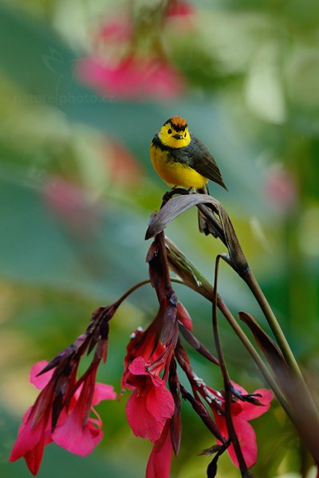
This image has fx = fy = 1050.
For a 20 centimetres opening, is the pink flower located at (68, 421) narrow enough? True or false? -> True.
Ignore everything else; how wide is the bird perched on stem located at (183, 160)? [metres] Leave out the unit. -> 0.047
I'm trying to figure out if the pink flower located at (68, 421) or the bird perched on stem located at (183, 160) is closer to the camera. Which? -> bird perched on stem
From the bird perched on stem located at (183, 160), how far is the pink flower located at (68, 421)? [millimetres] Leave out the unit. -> 357
